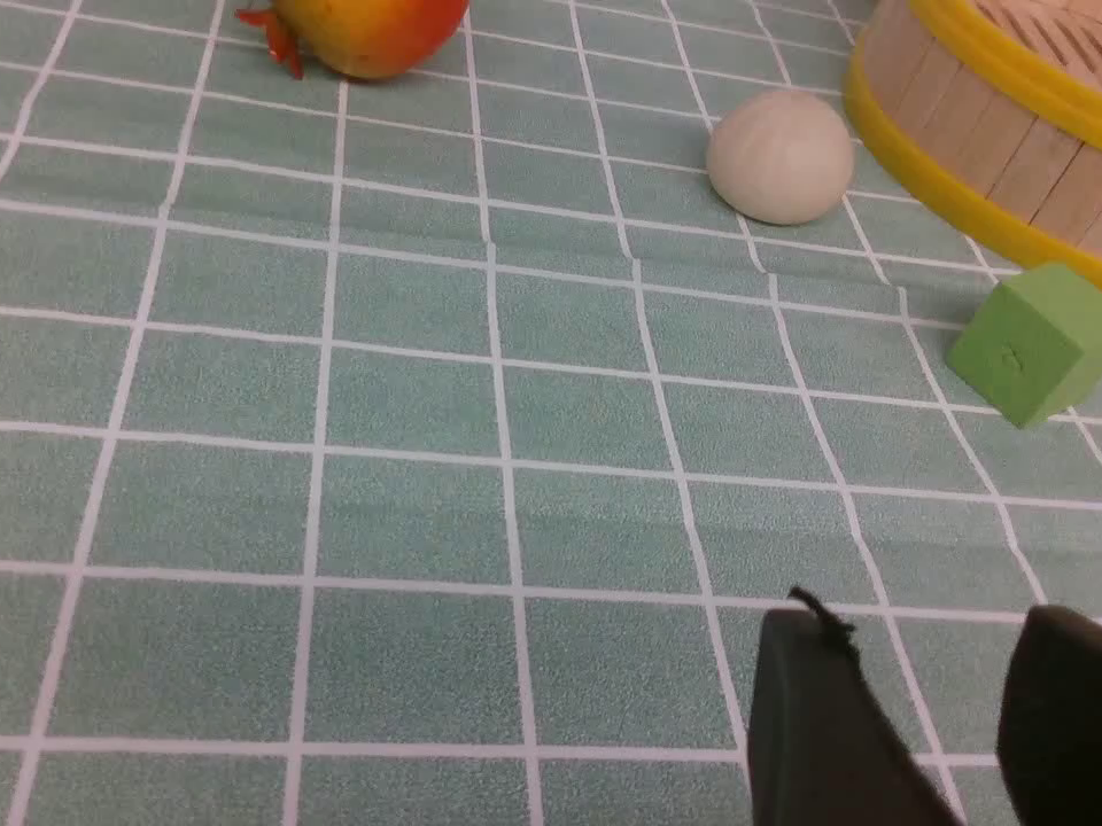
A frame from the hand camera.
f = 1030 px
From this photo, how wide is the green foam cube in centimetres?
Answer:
Approximately 4.4 centimeters.
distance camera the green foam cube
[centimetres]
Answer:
Approximately 31.3 centimeters.
